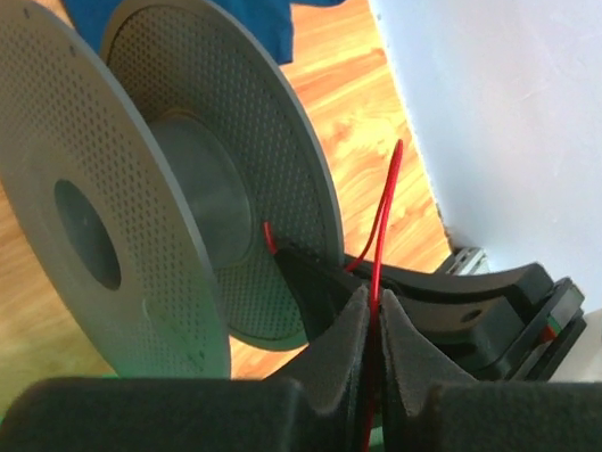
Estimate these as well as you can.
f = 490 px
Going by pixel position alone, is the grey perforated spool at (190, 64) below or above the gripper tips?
above

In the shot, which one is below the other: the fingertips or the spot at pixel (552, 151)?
the fingertips

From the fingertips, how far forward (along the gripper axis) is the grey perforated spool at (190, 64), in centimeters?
10.5

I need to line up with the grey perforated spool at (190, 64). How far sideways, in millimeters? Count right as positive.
-80

